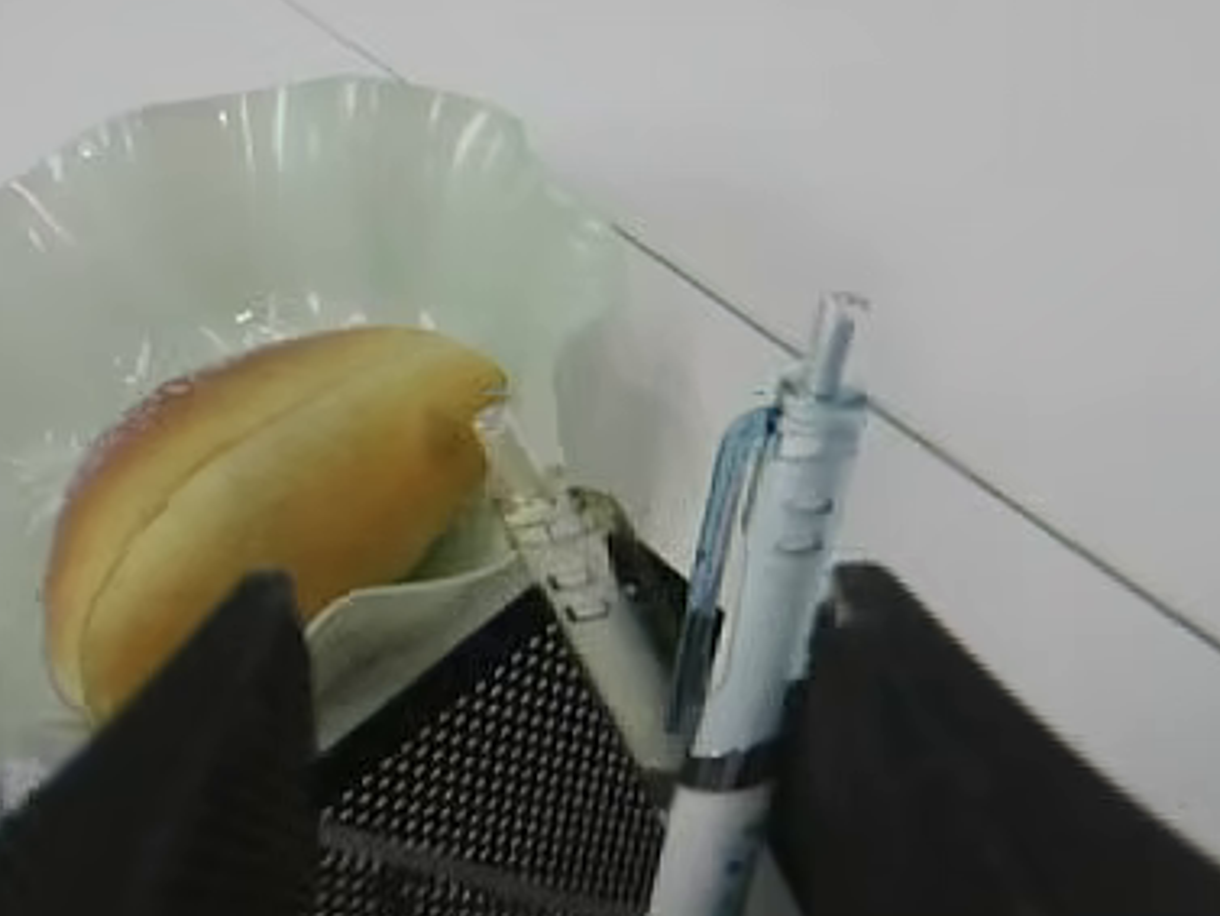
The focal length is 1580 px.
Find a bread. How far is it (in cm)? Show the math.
Pixel: (315, 458)
Edge pixels: (46, 591), (504, 378)
Span in the image = √((504 - 46)² + (591 - 378)²) = 505 px
Actual span ≈ 10.8 cm
Distance = focal length · actual span / span in the image = 1580 · 10.8 / 505 = 33.8 cm
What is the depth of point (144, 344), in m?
0.442
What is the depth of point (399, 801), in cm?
21.6
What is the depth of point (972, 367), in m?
0.372
